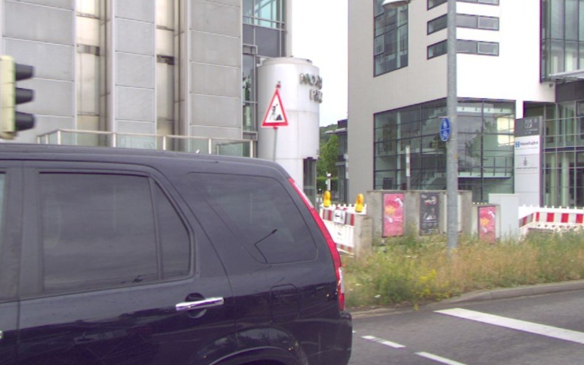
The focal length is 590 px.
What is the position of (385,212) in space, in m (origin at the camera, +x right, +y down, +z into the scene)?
(1.84, 0.58, 12.44)

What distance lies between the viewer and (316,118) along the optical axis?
25.9 meters

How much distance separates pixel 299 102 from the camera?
83.0 ft

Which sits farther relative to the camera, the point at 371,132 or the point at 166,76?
the point at 371,132

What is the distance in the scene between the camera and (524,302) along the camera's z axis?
348 inches

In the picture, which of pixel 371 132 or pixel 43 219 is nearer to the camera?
pixel 43 219

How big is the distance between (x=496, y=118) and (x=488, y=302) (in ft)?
135

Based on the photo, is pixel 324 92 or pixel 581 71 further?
pixel 581 71

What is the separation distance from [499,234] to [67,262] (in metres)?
12.9

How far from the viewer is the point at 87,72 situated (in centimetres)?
2066

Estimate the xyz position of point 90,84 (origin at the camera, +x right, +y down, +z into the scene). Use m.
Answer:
(-7.31, -3.45, 20.75)

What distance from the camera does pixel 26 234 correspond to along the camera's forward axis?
2327 millimetres

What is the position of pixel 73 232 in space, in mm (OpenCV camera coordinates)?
(-846, 186, 2193)

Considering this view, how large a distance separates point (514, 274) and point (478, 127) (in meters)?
40.0

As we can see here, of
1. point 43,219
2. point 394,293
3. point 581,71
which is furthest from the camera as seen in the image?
point 581,71

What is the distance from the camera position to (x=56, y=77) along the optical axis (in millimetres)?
18613

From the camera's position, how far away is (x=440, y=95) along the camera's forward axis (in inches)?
1822

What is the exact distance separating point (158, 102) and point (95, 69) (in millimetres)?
2746

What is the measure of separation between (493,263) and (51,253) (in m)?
8.35

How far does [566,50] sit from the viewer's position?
158 ft

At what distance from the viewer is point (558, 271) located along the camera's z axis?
1072 cm

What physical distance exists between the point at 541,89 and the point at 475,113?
19.9 ft

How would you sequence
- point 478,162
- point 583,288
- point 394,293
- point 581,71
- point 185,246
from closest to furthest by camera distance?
point 185,246, point 394,293, point 583,288, point 581,71, point 478,162
